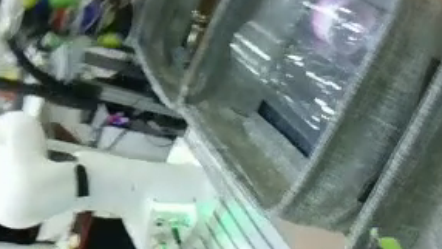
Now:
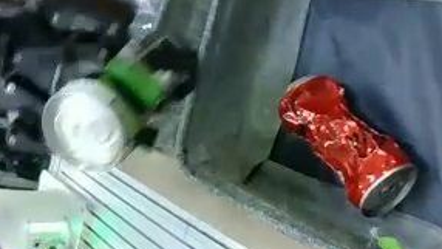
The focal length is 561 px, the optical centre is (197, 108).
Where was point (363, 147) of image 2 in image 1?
out of view
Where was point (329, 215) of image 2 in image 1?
out of view
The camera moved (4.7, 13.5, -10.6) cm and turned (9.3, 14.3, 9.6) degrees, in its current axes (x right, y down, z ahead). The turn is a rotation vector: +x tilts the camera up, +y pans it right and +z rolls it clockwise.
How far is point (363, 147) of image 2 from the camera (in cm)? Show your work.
Same point in image 1: out of view, so can't triangulate
Depth ≈ 39.4 cm
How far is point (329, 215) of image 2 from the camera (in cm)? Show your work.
Same point in image 1: out of view, so can't triangulate
Depth ≈ 43.9 cm
